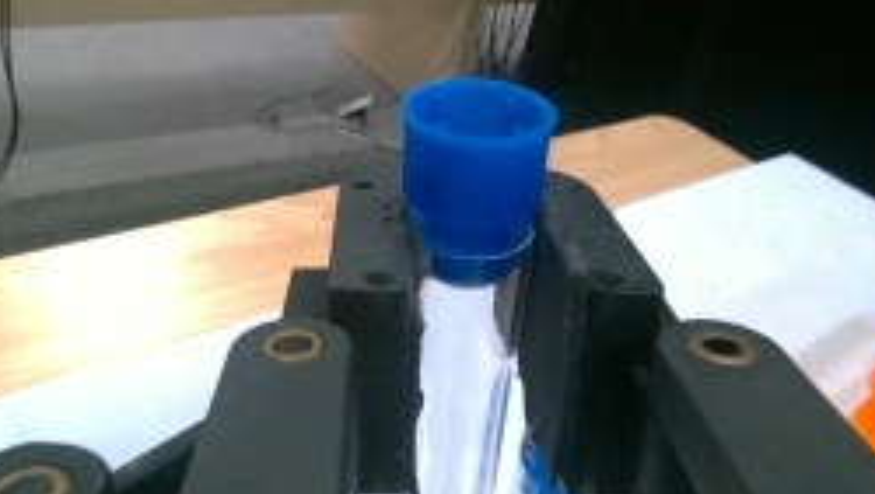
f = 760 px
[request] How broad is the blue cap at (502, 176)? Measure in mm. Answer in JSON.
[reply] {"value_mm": 17}
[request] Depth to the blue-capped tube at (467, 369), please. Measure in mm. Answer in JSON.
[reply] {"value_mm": 98}
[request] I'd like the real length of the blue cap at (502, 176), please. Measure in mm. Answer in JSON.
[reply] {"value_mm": 27}
